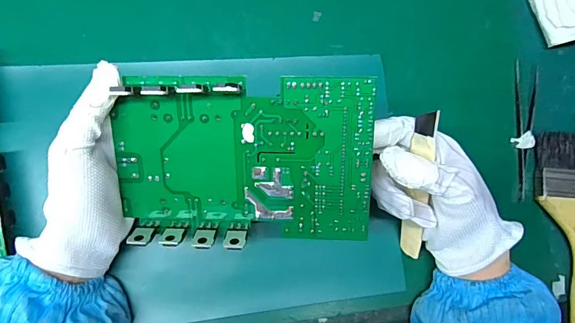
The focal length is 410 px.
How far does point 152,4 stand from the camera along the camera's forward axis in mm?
358

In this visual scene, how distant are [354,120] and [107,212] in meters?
0.179

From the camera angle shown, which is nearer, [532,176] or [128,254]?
[128,254]

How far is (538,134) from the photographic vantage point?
1.242 feet

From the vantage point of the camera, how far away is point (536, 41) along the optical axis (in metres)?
0.397

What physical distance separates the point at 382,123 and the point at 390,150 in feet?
0.070

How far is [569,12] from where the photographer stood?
379 millimetres

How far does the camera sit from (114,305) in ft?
0.992

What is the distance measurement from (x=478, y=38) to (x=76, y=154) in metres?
0.363

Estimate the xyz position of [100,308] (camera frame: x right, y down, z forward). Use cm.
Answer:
(-13.4, 10.5, 29.1)

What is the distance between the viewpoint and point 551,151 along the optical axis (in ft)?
1.228

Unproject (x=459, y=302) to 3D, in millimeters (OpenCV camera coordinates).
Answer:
(137, 113, 325)

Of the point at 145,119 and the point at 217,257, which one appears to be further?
the point at 217,257

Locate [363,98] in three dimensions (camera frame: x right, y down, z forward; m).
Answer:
(0.049, -0.041, 0.265)

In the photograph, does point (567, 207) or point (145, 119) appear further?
point (567, 207)

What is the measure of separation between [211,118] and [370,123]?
107mm

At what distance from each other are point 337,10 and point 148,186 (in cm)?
23.1

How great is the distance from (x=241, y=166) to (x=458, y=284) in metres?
0.202

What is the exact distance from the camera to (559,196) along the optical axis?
1.213 feet

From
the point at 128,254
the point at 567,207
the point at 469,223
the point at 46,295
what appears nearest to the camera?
the point at 46,295

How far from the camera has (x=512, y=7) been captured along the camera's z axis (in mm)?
398

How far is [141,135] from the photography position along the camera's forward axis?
0.286m

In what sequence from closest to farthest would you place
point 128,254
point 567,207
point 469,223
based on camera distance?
point 469,223 < point 128,254 < point 567,207
